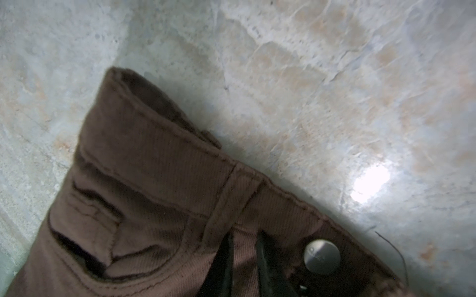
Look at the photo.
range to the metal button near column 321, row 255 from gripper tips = 4.1 cm
